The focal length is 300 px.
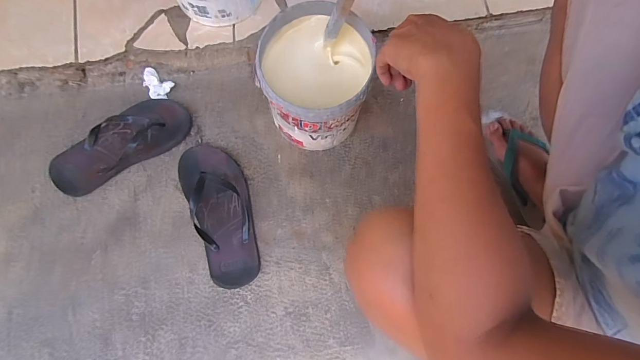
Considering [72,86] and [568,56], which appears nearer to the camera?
[568,56]

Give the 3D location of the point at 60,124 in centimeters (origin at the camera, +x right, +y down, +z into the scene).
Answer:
(-51.1, -11.0, 60.0)

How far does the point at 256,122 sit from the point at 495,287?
516mm

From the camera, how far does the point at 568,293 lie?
0.276 m

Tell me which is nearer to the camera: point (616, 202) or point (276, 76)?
point (616, 202)

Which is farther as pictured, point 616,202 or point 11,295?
point 11,295

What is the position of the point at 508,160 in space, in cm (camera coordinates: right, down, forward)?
(35.5, -3.6, 57.3)

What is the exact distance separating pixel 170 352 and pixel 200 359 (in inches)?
2.14

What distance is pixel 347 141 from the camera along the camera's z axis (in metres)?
0.607

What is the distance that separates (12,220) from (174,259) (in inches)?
12.28

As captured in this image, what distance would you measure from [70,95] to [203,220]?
0.381 m

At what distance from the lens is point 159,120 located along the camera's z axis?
0.586 meters

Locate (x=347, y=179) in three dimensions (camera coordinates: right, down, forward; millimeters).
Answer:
(54, -1, 592)

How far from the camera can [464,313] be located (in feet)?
0.611

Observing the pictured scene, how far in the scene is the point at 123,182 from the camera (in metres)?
0.579

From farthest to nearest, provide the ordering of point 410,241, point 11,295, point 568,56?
point 11,295 > point 568,56 > point 410,241

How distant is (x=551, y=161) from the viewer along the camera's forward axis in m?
0.380

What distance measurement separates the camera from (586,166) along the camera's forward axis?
35.8 cm

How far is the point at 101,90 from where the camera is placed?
61.2cm

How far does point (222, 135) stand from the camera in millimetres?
604

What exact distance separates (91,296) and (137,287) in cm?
8.2

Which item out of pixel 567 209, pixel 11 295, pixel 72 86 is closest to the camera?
pixel 567 209

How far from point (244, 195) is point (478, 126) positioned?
1.374 feet
